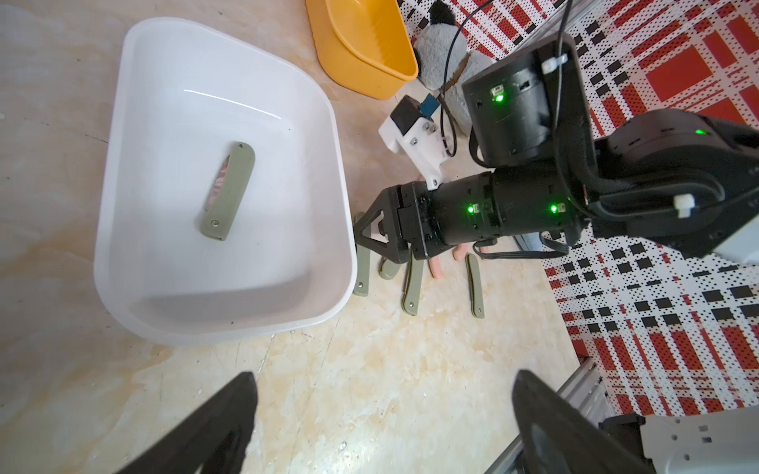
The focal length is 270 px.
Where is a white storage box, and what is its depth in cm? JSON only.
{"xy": [206, 102], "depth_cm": 27.0}
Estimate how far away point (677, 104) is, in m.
0.518
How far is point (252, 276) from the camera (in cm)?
24.3
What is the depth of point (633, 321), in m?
0.576
